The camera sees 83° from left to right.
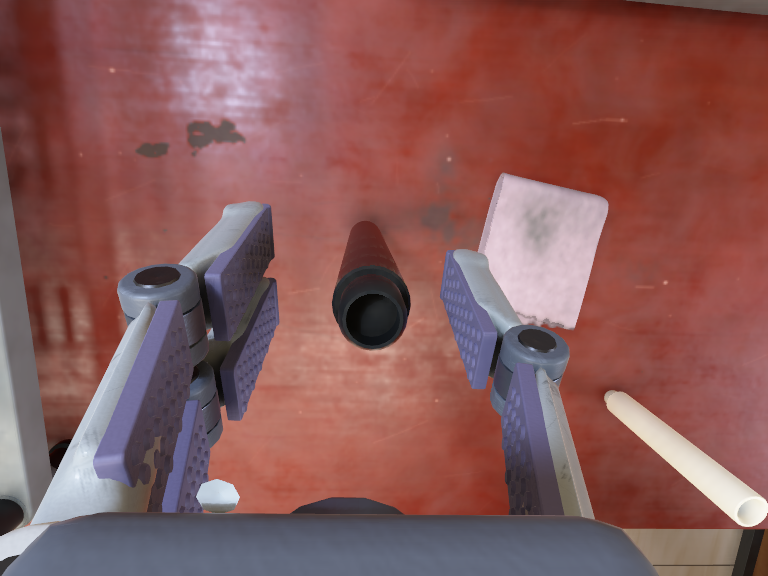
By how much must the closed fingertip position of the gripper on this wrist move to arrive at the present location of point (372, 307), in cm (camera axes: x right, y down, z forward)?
(0.5, 0.2, -2.4)

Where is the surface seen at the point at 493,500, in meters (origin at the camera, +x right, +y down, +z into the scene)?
(0.091, 0.177, 0.362)

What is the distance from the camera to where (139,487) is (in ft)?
0.186

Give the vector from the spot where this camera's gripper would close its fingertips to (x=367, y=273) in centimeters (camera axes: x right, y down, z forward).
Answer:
(0.3, -0.6, -1.8)

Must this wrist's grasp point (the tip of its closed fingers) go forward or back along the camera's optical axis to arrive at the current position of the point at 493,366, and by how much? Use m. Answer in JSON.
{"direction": "back", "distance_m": 0.018}

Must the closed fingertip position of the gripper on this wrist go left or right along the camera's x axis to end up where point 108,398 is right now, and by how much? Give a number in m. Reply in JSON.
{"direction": "left", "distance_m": 0.031}

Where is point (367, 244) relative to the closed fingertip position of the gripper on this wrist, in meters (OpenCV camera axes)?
(0.001, -0.018, 0.028)

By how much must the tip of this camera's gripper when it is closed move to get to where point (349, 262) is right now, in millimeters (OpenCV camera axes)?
(-3, -10, 0)

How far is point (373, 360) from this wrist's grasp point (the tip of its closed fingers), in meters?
0.205

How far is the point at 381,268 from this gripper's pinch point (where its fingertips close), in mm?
21

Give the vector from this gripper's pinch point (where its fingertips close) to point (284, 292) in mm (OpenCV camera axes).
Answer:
(-65, 1, 183)

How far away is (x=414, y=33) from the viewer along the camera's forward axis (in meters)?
0.283

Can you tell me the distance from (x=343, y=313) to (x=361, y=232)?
114 mm

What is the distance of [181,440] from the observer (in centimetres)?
8.7

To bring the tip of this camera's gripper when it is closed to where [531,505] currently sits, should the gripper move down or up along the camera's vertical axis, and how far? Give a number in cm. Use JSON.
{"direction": "down", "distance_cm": 3.2}

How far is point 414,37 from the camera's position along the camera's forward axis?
284 millimetres

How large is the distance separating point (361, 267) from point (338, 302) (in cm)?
1.1

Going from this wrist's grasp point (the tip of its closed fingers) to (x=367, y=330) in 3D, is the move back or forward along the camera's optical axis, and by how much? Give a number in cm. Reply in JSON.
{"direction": "back", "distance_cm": 2.3}

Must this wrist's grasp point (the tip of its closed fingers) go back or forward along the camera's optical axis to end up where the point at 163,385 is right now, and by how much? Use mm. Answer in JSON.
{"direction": "back", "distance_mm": 62}
